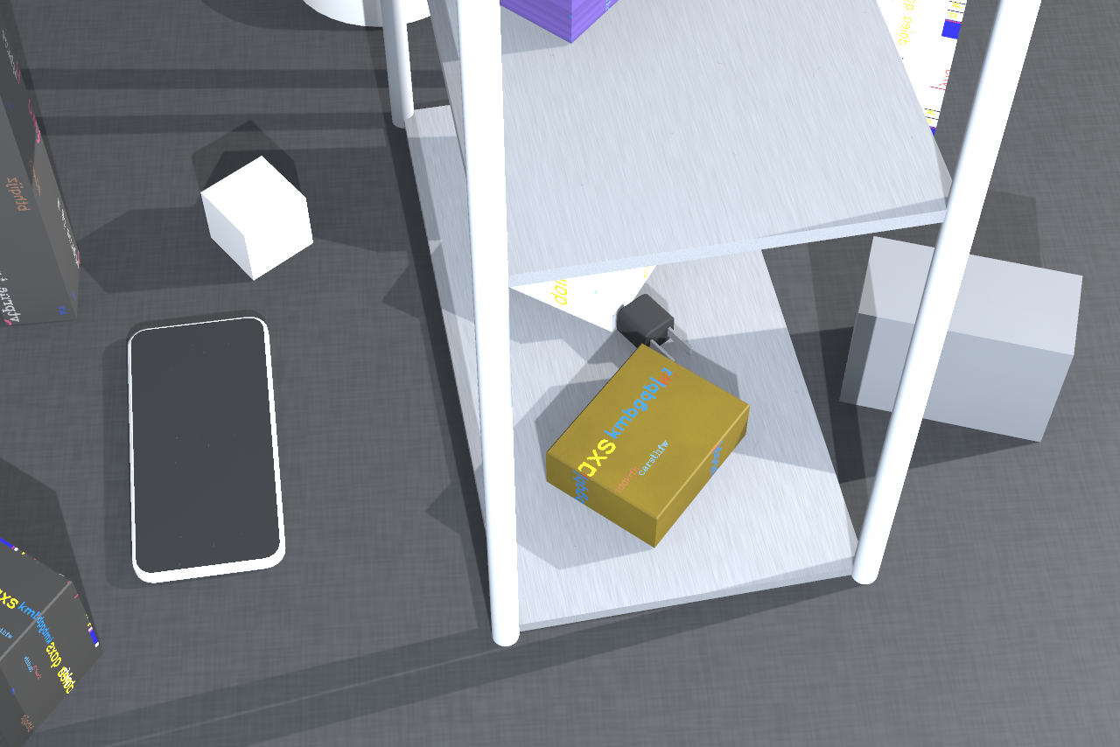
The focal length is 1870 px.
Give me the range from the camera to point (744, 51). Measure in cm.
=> Somewhere near 75.3 centimetres.
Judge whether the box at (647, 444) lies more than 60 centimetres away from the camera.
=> Yep
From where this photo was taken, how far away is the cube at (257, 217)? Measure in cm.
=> I'd estimate 101.0 centimetres.
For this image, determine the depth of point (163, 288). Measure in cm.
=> The camera is 103.4 centimetres from point (163, 288).
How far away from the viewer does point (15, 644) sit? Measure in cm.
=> That's 82.6 centimetres.
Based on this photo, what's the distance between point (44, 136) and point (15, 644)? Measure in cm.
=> approx 38.3 centimetres
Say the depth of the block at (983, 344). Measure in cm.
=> 92.4 centimetres, roughly.
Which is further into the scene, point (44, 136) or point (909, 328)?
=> That would be point (44, 136).
